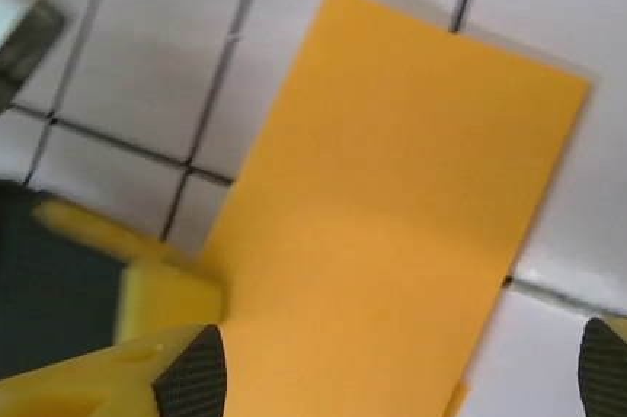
Is the paper near (390, 224) at a distance of less than 20 cm from the tips of the gripper fingers?
Options: Yes | No
-> Yes
